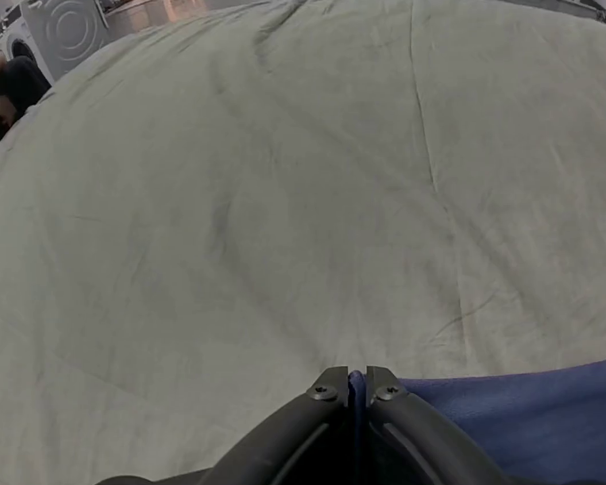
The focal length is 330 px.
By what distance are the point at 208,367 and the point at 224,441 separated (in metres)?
0.04

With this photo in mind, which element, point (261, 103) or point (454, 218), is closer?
point (454, 218)

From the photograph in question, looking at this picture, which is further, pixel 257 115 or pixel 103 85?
pixel 103 85

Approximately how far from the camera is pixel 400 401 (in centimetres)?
8.1

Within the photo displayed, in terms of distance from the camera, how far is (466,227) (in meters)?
0.19

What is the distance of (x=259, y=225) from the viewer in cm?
21.9

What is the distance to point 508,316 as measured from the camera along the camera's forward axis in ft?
0.49

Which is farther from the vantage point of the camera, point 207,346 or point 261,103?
point 261,103

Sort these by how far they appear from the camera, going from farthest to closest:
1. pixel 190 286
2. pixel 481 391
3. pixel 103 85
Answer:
pixel 103 85 → pixel 190 286 → pixel 481 391

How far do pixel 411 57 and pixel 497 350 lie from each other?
33.4 cm

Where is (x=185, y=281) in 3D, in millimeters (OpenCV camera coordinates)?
(-77, 26, 205)

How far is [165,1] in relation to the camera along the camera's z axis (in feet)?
12.30

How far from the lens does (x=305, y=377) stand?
0.16 metres

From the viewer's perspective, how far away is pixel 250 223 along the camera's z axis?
8.73 inches

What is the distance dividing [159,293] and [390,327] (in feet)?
0.48

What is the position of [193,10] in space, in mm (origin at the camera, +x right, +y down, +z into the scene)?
(-1312, -2508, 2918)

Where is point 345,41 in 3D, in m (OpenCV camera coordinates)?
(0.048, -0.267, 0.380)

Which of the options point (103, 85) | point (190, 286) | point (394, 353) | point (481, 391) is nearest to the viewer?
point (481, 391)

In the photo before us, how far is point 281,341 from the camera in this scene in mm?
171

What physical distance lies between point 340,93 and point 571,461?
1.098 feet

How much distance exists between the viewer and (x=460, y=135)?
23.5 cm

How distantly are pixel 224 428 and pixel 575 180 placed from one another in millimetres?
290

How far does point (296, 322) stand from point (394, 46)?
14.16 inches
